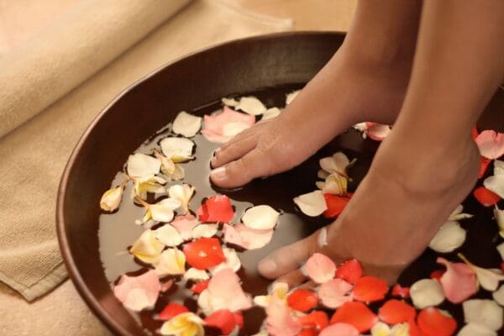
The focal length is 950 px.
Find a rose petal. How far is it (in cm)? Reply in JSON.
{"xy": [224, 293], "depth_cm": 83.4}
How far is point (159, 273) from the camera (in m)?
0.855
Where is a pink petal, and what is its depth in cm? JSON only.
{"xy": [223, 123], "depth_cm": 99.8}
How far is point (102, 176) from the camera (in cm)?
93.2
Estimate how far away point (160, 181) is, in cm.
92.9
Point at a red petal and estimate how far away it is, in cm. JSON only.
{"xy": [355, 316], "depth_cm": 81.0}
